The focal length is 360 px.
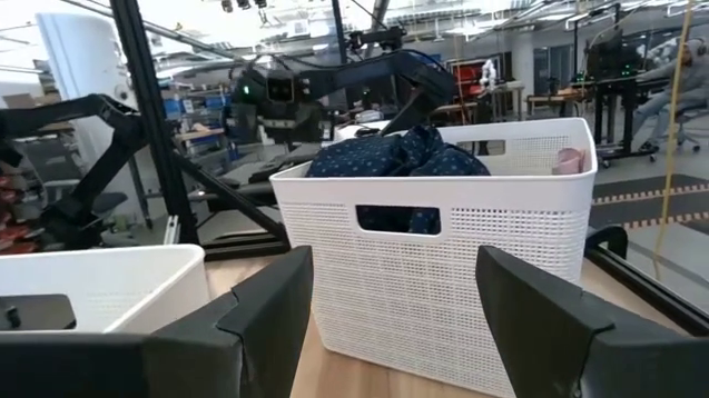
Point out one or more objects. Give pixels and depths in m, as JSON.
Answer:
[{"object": "navy dotted garment", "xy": [401, 153], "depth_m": 0.431}, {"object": "pink garment", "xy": [569, 162], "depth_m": 0.389}]

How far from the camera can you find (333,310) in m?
0.403

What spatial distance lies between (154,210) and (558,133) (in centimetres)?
433.3

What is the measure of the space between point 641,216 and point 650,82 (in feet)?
7.102

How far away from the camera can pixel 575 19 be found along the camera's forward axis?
4.929 m

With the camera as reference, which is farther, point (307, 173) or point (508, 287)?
point (307, 173)

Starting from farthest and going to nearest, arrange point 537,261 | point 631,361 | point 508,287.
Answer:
1. point 537,261
2. point 508,287
3. point 631,361

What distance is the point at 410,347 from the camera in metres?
0.368

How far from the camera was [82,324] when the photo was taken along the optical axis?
22.8 centimetres

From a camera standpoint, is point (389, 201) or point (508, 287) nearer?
point (508, 287)

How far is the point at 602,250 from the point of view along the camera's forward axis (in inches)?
22.09

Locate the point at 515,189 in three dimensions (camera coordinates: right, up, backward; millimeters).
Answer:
(118, 7, -260)

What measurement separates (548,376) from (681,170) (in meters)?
4.725

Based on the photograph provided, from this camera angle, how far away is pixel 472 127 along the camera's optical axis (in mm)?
611

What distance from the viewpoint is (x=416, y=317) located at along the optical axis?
34.8 cm

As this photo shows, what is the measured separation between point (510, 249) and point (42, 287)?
323 millimetres

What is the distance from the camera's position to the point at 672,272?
1.944 metres

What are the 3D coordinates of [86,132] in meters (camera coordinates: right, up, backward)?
(-2.837, 0.700, -3.803)
